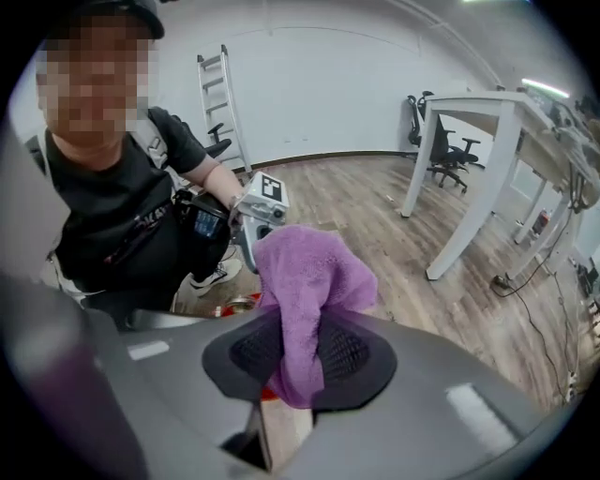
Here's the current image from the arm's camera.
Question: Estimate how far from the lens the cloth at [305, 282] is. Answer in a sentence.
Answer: The depth is 3.6 inches.

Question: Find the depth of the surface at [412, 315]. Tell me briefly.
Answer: 16.9 inches, roughly.

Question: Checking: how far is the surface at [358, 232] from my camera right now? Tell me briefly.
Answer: Roughly 31.2 inches from the viewpoint.

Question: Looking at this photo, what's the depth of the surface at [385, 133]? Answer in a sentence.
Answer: It's roughly 75.3 inches from the lens.

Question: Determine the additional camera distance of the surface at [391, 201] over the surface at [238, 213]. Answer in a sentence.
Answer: Depth difference is 30.2 inches.

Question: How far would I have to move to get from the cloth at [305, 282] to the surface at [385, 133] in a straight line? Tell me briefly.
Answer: About 115.4 inches apart.

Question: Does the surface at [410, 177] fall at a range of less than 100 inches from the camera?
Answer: yep

